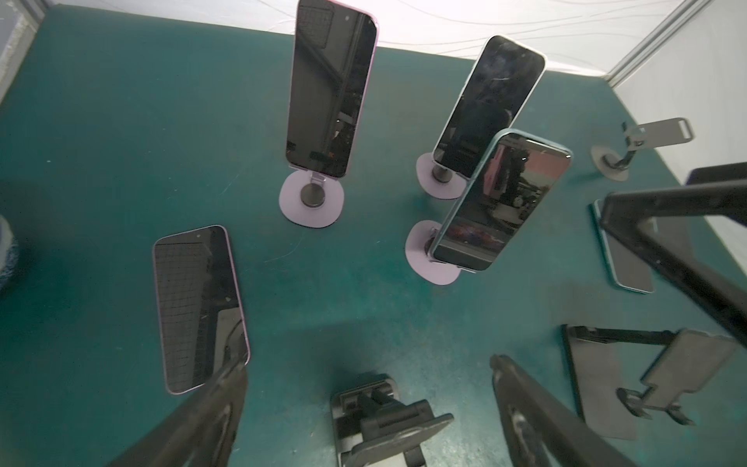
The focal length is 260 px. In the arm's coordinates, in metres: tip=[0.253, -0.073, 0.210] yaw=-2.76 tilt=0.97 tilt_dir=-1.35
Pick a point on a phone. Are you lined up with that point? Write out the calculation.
Phone: at (200, 312)
Spot straight below the gripper: (325, 372)
Offset right in the image ~ -0.127 m
Offset up in the image ~ 0.050 m
Image right, in the arm's axes = (cos(yaw), sin(yaw)) = (cos(-2.76), sin(-2.76)) = (-0.928, -0.372)
Image up, in the arm's axes = (-sin(yaw), cos(yaw)) = (0.372, -0.928)
Move = offset right * image right + offset up * image up = -0.127 * (-0.928, -0.372) + 0.050 * (0.372, -0.928) = (0.136, 0.001) m
Target = tip + move = (0.253, -0.073) + (0.136, 0.001) = (0.389, -0.072) m
Length of the move = sqrt(0.136**2 + 0.001**2) = 0.136 m
Lined up (within 0.02 m)? 0.136 >= 0.02, so no
